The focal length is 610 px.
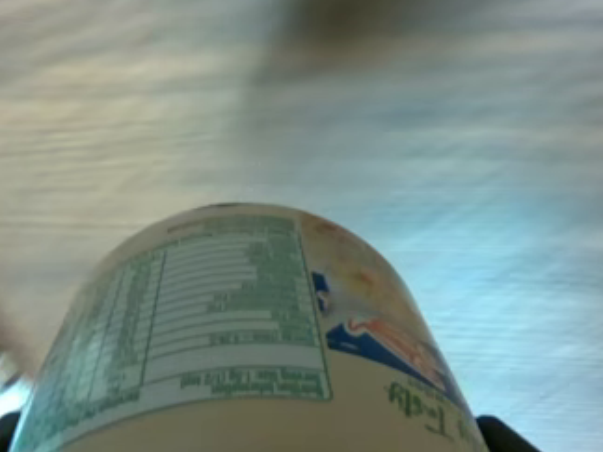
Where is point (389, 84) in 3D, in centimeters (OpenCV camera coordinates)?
(2.4, -3.8, 16.5)

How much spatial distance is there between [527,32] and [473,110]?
2.3cm

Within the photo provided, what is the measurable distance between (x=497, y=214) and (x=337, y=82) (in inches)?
2.39

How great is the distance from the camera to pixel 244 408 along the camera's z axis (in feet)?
0.212

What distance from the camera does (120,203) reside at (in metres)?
0.204

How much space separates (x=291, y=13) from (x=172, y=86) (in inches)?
1.66

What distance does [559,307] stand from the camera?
0.632ft

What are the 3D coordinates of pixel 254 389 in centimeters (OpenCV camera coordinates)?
(-0.5, 1.8, 6.7)

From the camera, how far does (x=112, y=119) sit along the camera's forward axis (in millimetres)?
187

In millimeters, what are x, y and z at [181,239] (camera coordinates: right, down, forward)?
(-19, 2, 94)

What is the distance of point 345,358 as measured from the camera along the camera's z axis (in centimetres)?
7.3

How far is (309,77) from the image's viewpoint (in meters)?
0.168

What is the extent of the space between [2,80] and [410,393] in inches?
6.70

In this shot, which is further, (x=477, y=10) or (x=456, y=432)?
(x=477, y=10)

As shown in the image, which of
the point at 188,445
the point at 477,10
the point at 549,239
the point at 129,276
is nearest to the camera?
the point at 188,445

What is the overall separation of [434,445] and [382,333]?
17mm

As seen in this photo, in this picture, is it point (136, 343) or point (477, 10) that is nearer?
point (136, 343)

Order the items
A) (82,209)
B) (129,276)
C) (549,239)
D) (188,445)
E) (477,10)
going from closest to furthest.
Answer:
(188,445) → (129,276) → (477,10) → (549,239) → (82,209)

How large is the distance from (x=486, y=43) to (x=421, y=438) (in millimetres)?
116

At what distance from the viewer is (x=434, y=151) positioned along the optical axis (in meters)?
0.173

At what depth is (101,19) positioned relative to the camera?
6.69 inches

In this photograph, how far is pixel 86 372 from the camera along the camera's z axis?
75 millimetres

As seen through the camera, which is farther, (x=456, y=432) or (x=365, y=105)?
(x=365, y=105)
